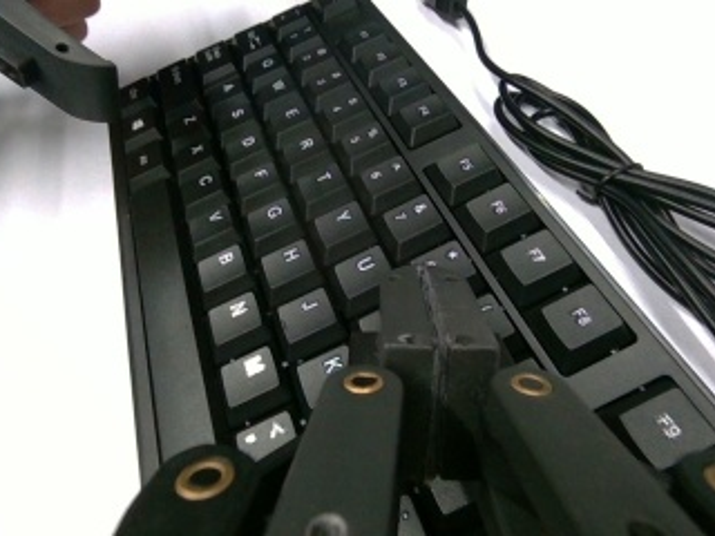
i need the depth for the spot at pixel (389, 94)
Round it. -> 7 inches
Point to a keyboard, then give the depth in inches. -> (278, 224), 6 inches
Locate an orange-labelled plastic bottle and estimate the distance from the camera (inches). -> I don't see any orange-labelled plastic bottle in this image.
